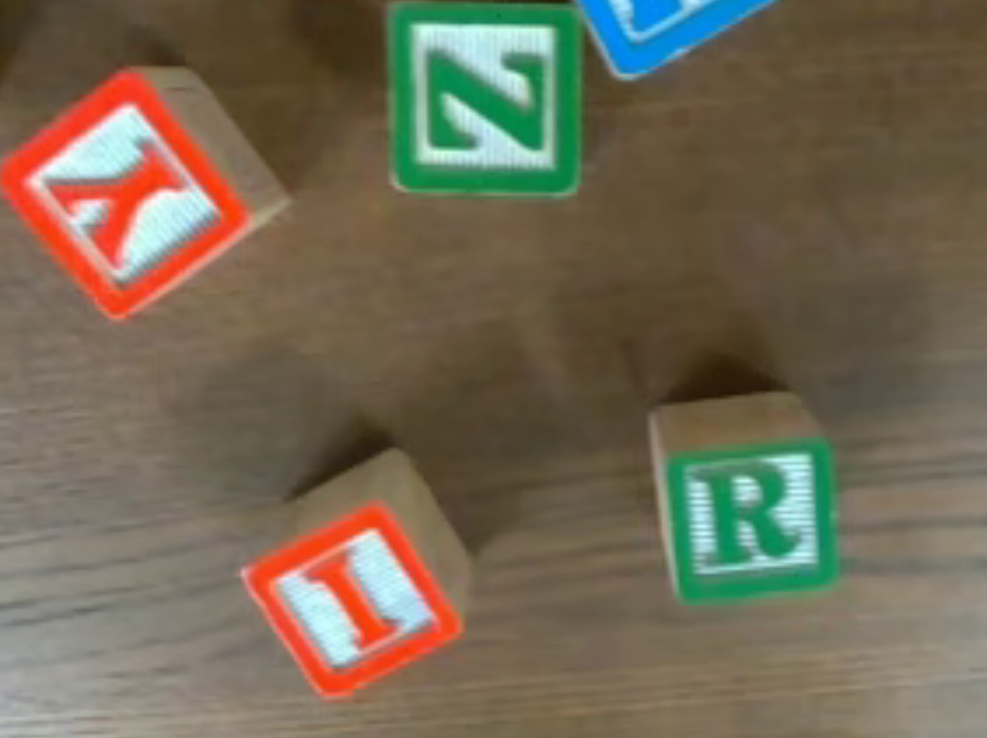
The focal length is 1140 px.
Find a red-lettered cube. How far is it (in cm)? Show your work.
Pixel: (138, 183)
Edge pixels: (80, 106), (202, 268)
Size in the image = sqrt((202 - 80)**2 + (268 - 106)**2) = 203 px
Actual size ~ 3.1 cm
Depth = focal length * actual size / size in the image = 1140 * 3.1 / 203 = 17.4 cm
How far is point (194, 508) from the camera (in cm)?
23.1
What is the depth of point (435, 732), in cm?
25.0
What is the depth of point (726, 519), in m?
0.21
